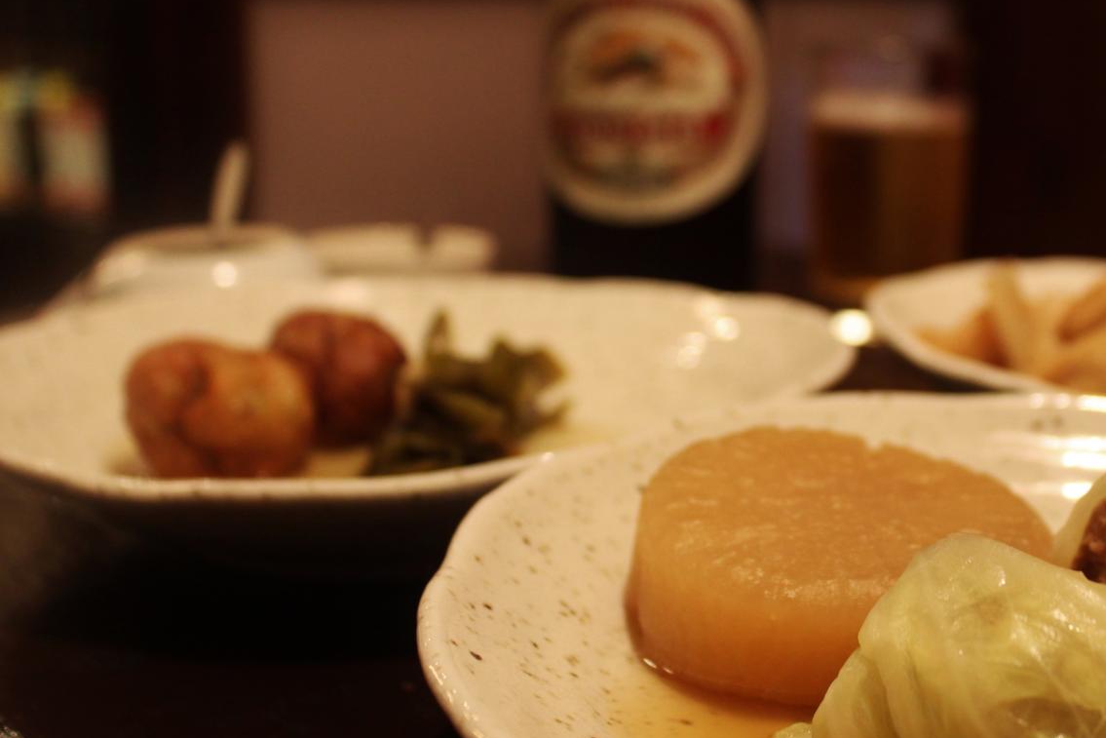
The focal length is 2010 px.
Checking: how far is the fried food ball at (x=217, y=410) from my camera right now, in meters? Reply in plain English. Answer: In this image, the depth of the fried food ball at (x=217, y=410) is roughly 0.476 meters.
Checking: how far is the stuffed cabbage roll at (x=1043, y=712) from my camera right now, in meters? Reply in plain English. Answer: In this image, the depth of the stuffed cabbage roll at (x=1043, y=712) is roughly 0.354 meters.
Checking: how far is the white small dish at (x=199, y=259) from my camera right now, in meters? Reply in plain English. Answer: In this image, the depth of the white small dish at (x=199, y=259) is roughly 0.628 meters.
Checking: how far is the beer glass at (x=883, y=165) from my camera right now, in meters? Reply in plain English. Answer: In this image, the depth of the beer glass at (x=883, y=165) is roughly 0.751 meters.
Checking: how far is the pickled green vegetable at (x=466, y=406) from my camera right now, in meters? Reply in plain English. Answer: In this image, the depth of the pickled green vegetable at (x=466, y=406) is roughly 0.504 meters.
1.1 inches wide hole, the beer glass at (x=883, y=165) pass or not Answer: No.
